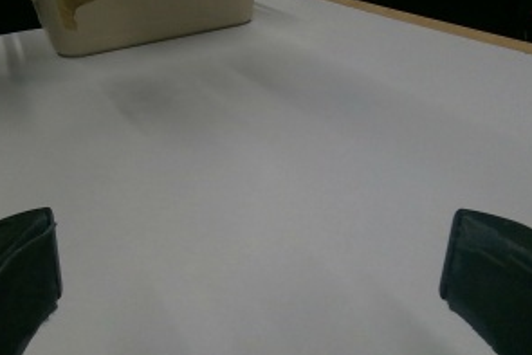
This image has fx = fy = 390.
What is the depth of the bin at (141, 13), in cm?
44.4
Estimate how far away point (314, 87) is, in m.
0.33
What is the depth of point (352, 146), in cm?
25.7
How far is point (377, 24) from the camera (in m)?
0.47
